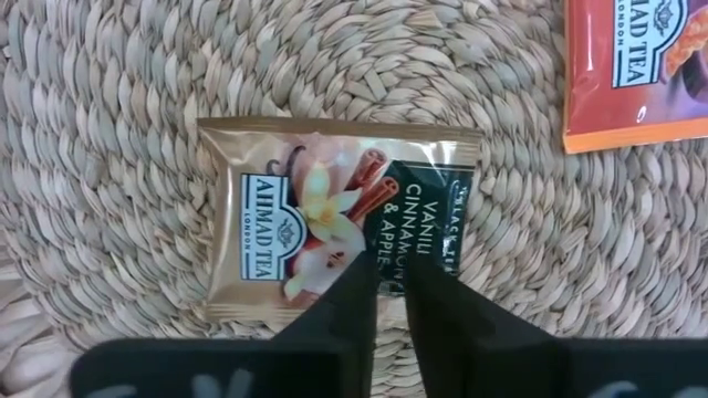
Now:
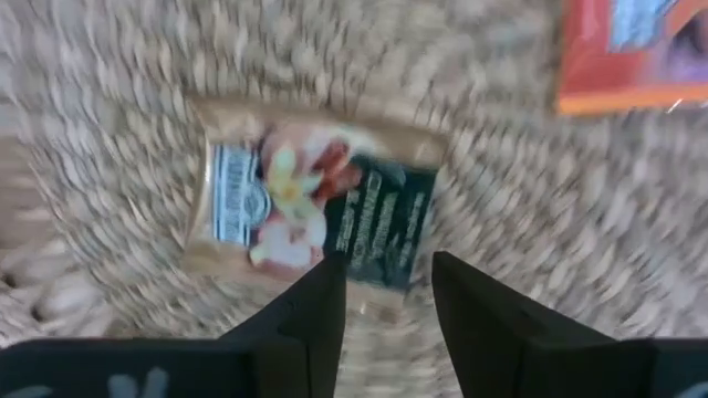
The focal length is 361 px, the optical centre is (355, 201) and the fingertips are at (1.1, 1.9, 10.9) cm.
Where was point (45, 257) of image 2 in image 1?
[10, 321]
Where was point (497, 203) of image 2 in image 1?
[506, 243]
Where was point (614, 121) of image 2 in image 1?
[619, 153]
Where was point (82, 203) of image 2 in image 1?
[57, 260]
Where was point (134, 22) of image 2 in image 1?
[118, 66]
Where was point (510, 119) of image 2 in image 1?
[516, 159]
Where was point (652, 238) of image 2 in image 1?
[662, 270]
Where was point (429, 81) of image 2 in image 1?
[435, 119]
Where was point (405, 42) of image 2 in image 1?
[408, 82]
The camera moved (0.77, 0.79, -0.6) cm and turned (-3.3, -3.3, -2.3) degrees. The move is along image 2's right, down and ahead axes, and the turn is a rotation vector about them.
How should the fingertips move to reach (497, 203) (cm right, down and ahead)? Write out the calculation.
Same point in image 1: (506, 243)
Lens distortion: small
With the camera's turn undone = (506, 243) rotated by (3.3, 3.3, 2.3) degrees = (529, 229)
Parallax in x = 529 - 497 = 32 px
Pixels from centre = 529 - 355 = 174 px
Depth = (focal length × move right - pixels from centre × move ahead) / parallax = (361 × 0.77 - 174 × (-0.6)) / 32 = (277.97 - (-104.4)) / 32 = 382.37 / 32 = 11.9 cm
Right of the camera = (x - centre x) × depth / focal length = (497 - 355) × 11.9 / 361 = 4.7 cm
Down from the camera = (y - centre y) × depth / focal length = (203 - 201) × 11.9 / 361 = 0.1 cm
Offset = (right, down, depth) - fingertips = (4.7, 0.1, 11.9) - (1.1, 1.9, 10.9) = (3.6, -1.8, 1.0) cm
Between the fingers? no
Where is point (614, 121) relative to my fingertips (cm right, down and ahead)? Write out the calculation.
Same point in image 1: (619, 153)
Lens distortion: small
With the camera's turn undone = (619, 153) rotated by (3.3, 3.3, 2.3) degrees = (657, 141)
Parallax in x = 657 - 614 = 43 px
Pixels from centre = 657 - 355 = 302 px
Depth = (focal length × move right - pixels from centre × move ahead) / parallax = (361 × 0.77 - 302 × (-0.6)) / 43 = (277.97 - (-181.2)) / 43 = 459.17 / 43 = 10.7 cm
Right of the camera = (x - centre x) × depth / focal length = (614 - 355) × 10.7 / 361 = 7.7 cm
Down from the camera = (y - centre y) × depth / focal length = (121 - 201) × 10.7 / 361 = -2.4 cm
Offset = (right, down, depth) - fingertips = (7.7, -2.4, 10.7) - (1.1, 1.9, 10.9) = (6.6, -4.3, -0.2) cm
Between the fingers? no
